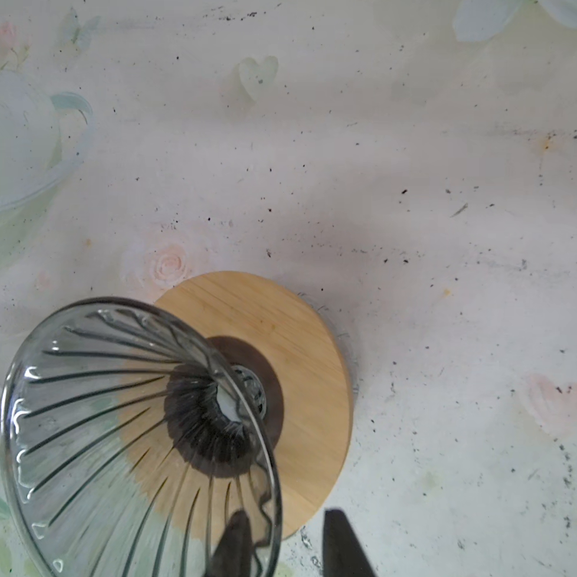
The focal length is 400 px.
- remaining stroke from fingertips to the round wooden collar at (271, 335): 4in
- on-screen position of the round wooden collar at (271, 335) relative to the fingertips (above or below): above
